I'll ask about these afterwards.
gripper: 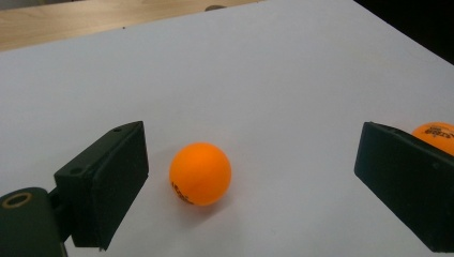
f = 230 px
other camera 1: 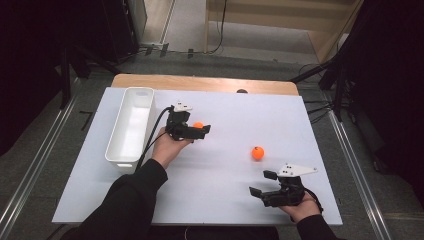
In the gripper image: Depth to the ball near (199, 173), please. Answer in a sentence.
The camera is separated from the ball near (199, 173) by 13.7 cm.
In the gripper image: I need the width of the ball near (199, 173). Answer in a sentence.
The estimated width of the ball near (199, 173) is 3.7 cm.
